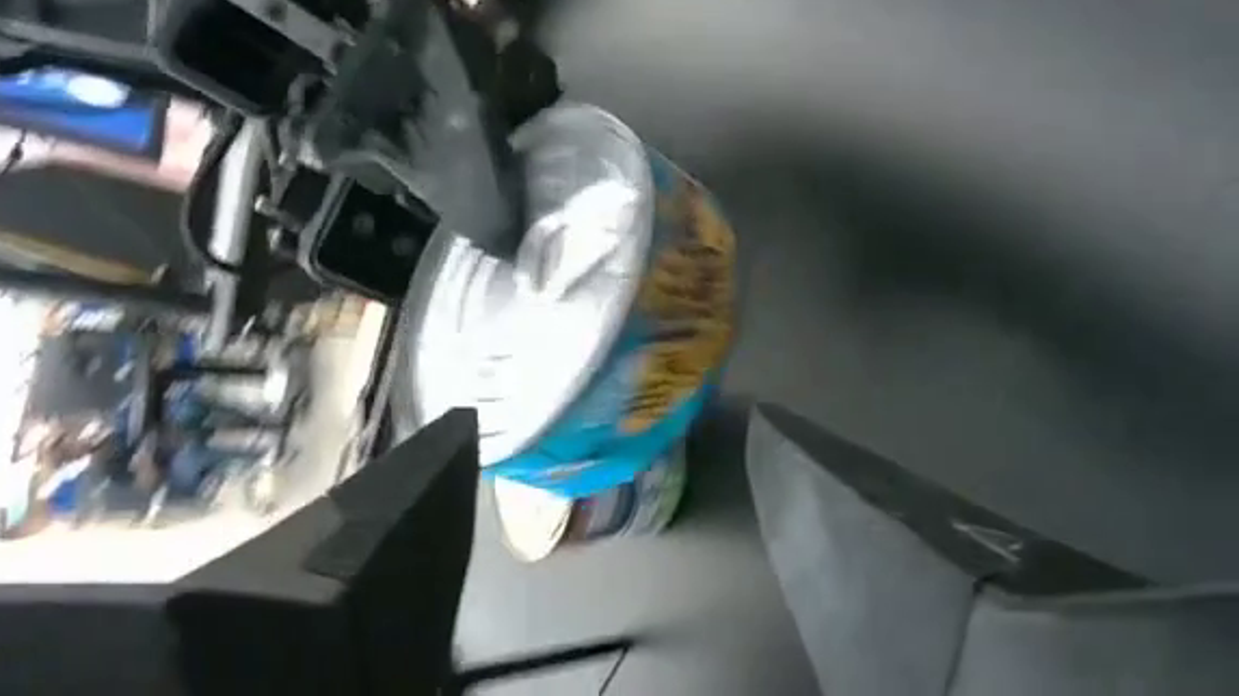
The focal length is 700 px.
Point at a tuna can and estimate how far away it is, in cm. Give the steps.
Location: (569, 338)
Edge pixels: (493, 473), (650, 151)
Apparent span = √((650 − 493)² + (473 − 151)²) = 358 px
Real span ≈ 7.2 cm
Depth = focal length × real span ÷ apparent span = 700 × 7.2 ÷ 358 = 14.1 cm
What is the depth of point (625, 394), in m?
0.135
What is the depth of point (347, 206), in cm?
25.5
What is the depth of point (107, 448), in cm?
446.6
